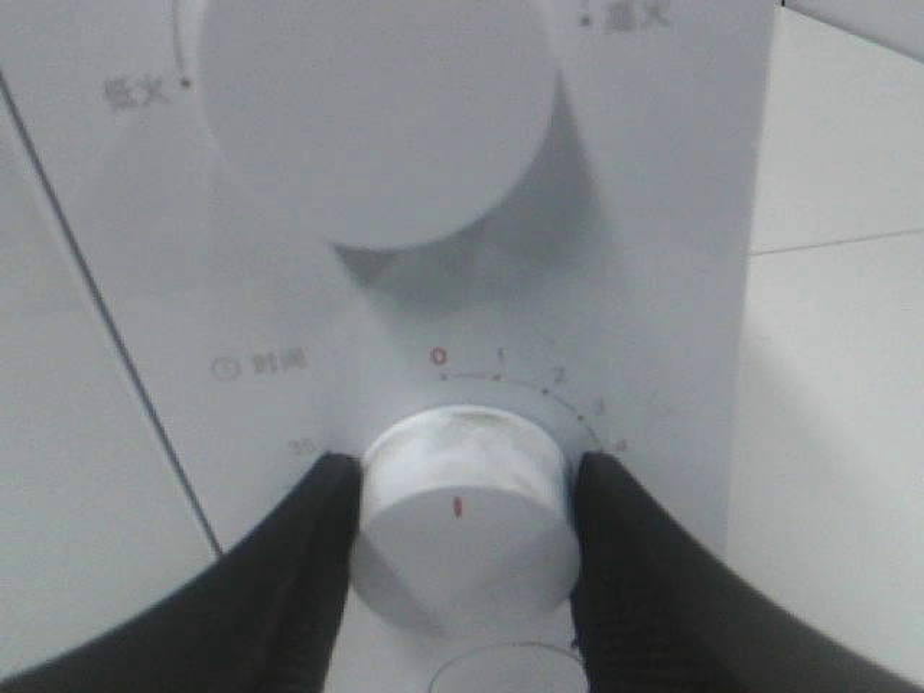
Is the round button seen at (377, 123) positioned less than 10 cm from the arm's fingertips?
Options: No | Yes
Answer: Yes
